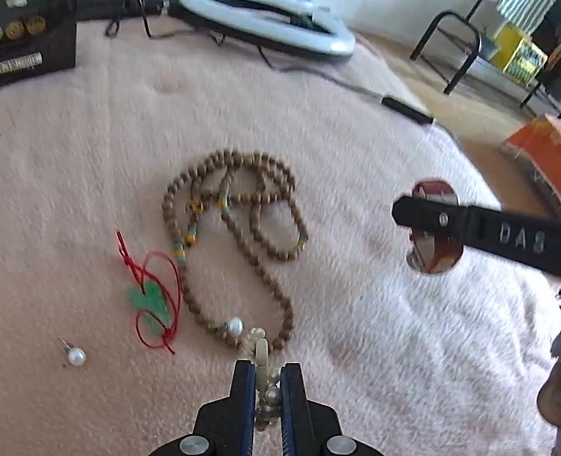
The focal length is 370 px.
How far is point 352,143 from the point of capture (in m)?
0.342

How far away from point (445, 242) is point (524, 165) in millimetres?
1628

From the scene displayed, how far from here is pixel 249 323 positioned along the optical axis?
194mm

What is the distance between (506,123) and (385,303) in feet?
7.158

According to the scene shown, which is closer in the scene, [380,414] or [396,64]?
[380,414]

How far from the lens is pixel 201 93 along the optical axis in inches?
12.35

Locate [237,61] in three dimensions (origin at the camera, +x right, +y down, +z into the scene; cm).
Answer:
(-4.4, -18.5, 37.7)

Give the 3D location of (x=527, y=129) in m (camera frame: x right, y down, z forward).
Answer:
(1.088, -0.476, 1.335)

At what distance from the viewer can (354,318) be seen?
22.0 centimetres

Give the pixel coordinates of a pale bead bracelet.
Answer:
(261, 353)

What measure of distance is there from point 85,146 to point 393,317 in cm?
24.2

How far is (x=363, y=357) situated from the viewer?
0.206 meters

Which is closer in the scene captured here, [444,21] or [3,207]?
[3,207]

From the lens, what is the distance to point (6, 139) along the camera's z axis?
0.695 feet

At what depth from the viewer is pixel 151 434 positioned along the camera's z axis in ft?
0.461

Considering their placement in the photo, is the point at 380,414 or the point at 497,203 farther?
the point at 497,203

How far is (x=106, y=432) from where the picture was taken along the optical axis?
0.133 m

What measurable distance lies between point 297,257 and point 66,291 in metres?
0.139
